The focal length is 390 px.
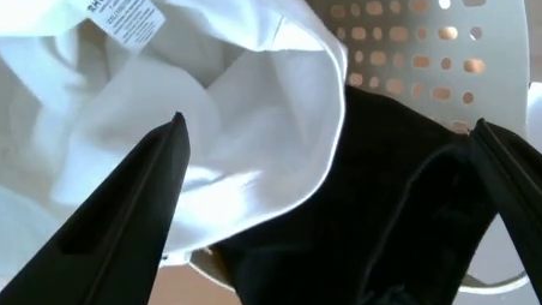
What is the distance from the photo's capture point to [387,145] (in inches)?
9.82

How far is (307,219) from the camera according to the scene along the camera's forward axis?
0.25 metres

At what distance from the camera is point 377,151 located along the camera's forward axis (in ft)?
0.82

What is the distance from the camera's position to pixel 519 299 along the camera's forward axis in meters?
0.72

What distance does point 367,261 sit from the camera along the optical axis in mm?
217

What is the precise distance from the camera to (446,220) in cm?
27.6

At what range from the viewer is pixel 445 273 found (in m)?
0.27

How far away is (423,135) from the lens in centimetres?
24.8

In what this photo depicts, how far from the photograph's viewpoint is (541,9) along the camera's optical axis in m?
0.66

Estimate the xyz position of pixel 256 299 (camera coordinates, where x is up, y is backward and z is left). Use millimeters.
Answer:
(-92, -246, 9)

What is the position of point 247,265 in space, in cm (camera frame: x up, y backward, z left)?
(-7.0, -24.5, 1.4)
